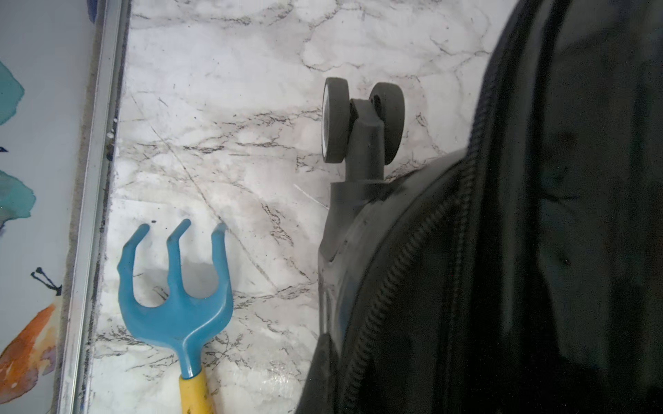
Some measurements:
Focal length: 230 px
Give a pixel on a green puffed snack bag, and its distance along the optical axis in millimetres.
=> I don't see a green puffed snack bag.
what depth is the blue hand rake at
Use a full sentence.
=> The blue hand rake has a depth from the camera of 164 millimetres.
